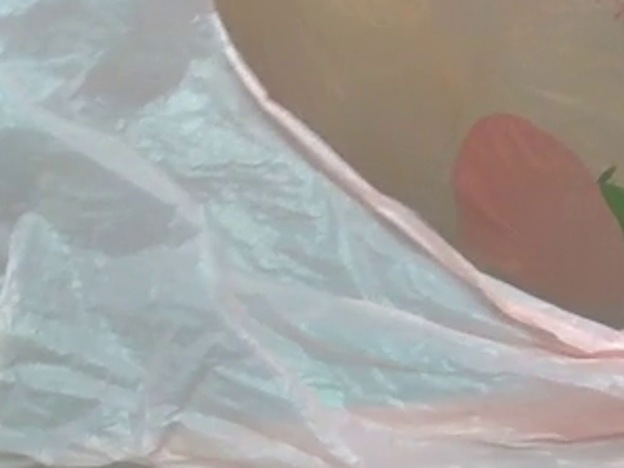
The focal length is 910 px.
Quick one: depth of point (232, 315)? Give it in millimeters. Digits only.
=> 114
How far away from the viewer does point (137, 3) sit? Give it in millimeters. Digits only.
=> 123
Point (595, 225) vs point (158, 309): is the first one nearer the camera?
=> no
